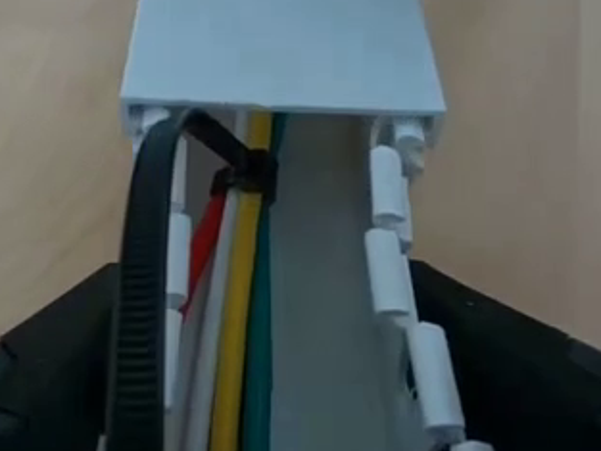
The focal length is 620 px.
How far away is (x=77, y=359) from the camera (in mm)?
72

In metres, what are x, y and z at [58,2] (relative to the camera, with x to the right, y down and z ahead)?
(-0.082, -0.075, 0.197)

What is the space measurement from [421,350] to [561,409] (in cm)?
2.0

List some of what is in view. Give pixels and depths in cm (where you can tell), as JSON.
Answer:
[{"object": "cables", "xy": [239, 313]}, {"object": "dark ziptie", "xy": [156, 294], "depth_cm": 6.9}]

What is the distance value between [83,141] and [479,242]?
10.5 centimetres

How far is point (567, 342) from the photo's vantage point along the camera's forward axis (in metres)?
0.082

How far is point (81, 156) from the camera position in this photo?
160mm

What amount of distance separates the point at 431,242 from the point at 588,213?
0.138 feet

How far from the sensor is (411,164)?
10.2 centimetres

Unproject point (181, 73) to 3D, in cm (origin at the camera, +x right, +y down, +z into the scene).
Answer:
(-1.9, -2.4, 9.6)

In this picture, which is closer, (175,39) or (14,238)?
(175,39)

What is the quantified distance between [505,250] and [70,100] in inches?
4.84

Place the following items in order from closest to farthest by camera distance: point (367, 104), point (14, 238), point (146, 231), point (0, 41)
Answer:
point (146, 231) < point (367, 104) < point (14, 238) < point (0, 41)

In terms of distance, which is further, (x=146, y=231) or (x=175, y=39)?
(x=175, y=39)

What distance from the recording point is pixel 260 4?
0.351 feet

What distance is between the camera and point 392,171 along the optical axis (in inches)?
3.82

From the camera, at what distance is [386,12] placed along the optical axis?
112 millimetres

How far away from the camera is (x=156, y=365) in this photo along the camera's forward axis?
0.210 feet
